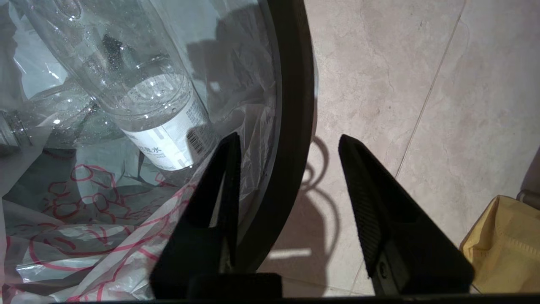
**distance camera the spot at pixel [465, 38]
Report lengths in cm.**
37.7 cm from the camera.

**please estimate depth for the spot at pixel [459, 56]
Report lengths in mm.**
The camera is 383 mm from the spot at pixel [459, 56].

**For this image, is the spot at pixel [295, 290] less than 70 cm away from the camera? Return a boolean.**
true

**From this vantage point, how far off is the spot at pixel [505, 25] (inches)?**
The spot at pixel [505, 25] sits about 14.8 in away.

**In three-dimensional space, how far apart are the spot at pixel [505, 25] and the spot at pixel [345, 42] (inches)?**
~9.0 in

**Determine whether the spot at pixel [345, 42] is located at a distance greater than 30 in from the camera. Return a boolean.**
false

